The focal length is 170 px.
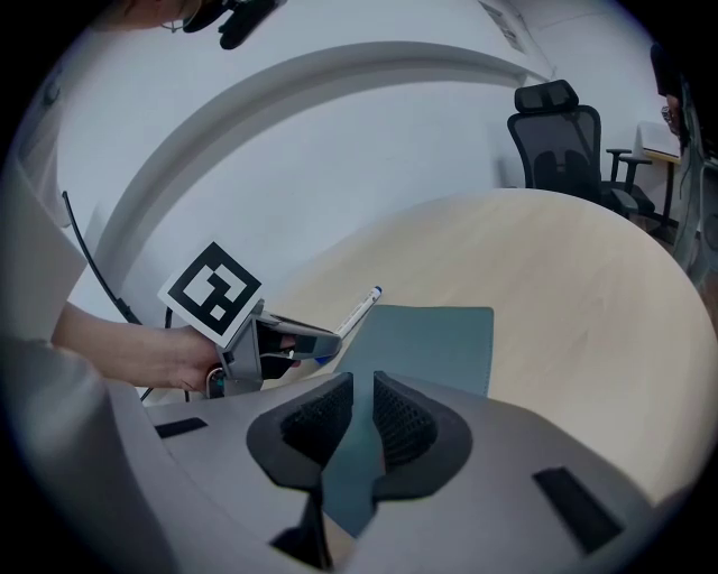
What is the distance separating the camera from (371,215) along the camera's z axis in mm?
742

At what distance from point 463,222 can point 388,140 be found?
60.3cm

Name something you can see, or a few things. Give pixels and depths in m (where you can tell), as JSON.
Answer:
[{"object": "black office chair", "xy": [560, 147]}, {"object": "pen", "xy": [362, 307], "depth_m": 0.253}, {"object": "teal notebook", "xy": [432, 342], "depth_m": 0.160}]

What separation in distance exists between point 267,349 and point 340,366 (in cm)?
8.5

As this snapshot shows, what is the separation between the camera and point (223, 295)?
111 mm

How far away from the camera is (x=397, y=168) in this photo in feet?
2.254

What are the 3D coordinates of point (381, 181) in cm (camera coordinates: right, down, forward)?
(8.5, -48.9, 69.2)

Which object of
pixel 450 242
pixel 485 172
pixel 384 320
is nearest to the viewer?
pixel 384 320

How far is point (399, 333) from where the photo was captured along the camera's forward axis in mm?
190

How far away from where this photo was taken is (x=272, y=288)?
2.386 ft

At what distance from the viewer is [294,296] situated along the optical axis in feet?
1.585

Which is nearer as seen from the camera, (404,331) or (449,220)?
(404,331)

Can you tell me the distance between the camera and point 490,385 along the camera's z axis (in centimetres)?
10.9

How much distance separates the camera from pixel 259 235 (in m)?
0.631

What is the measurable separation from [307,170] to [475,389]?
0.802 m

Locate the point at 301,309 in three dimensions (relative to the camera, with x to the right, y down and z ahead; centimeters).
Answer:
(-14.7, 5.1, 38.6)

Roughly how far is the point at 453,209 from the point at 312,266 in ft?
1.726

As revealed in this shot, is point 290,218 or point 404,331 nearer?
point 404,331
